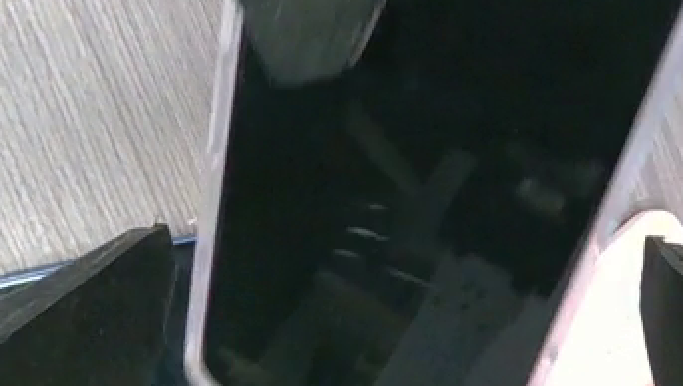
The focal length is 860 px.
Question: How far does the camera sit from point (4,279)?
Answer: 0.357 m

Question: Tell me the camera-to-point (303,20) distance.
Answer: 0.135 m

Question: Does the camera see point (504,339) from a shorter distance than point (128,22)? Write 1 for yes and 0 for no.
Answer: 1

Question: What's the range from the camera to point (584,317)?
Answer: 0.409 m

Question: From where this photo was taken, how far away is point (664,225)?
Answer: 0.417 m

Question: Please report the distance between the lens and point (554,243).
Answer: 0.154 m

